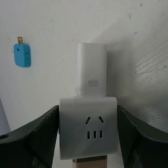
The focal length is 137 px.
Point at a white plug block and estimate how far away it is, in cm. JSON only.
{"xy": [91, 70], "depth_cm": 13.9}
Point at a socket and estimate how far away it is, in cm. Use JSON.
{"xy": [88, 127], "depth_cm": 12.9}
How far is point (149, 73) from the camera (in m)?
0.146
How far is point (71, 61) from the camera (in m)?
0.229
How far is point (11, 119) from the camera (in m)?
0.532
